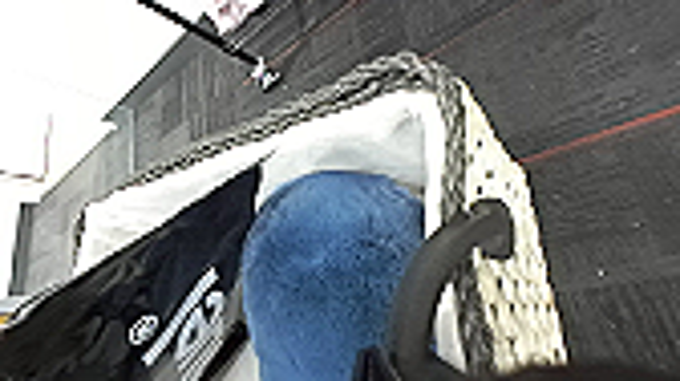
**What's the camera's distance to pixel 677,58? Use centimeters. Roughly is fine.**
56 centimeters

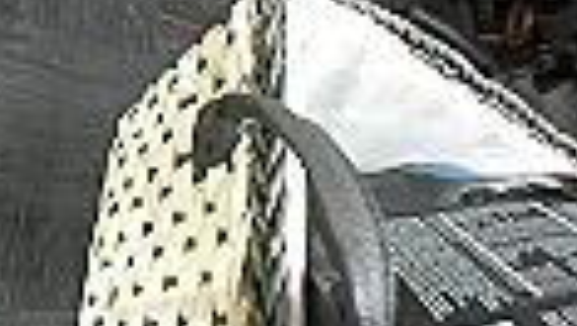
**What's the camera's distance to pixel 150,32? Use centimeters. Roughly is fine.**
86 centimeters

